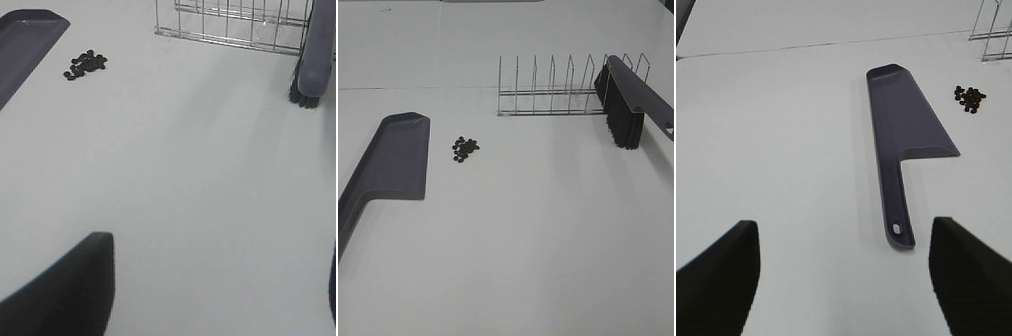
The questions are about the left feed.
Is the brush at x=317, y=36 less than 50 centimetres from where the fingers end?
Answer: yes
